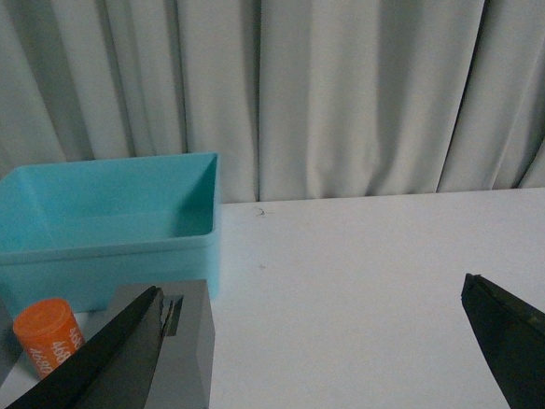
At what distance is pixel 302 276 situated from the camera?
0.49 metres

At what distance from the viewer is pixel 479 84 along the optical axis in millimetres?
547

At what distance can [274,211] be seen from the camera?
62.6 cm

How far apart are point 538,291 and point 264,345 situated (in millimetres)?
344

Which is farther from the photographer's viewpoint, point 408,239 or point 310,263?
point 408,239

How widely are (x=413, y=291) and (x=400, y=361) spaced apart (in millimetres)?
109

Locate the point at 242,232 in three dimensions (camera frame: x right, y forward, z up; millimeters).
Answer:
(-47, 574, -44)

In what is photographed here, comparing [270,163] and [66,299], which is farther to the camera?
[270,163]

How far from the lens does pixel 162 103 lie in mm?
541

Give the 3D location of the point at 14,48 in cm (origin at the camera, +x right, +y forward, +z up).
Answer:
(-35.2, 49.9, 21.3)

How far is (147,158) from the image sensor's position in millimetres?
573

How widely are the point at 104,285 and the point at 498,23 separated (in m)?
0.60

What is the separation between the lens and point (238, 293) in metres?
0.46

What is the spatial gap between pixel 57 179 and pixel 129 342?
0.59 metres

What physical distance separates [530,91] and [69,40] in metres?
0.67

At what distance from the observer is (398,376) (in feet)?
1.19

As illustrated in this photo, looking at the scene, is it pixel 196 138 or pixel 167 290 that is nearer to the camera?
pixel 167 290

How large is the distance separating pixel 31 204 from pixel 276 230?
387 millimetres

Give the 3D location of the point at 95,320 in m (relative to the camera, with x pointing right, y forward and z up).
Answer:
(-0.206, 0.428, -0.136)

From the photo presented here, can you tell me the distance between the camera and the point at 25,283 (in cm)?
40.3

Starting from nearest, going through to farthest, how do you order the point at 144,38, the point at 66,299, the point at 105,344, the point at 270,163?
1. the point at 105,344
2. the point at 66,299
3. the point at 144,38
4. the point at 270,163

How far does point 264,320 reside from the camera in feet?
1.40

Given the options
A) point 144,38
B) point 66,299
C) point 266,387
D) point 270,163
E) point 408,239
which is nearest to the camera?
point 266,387
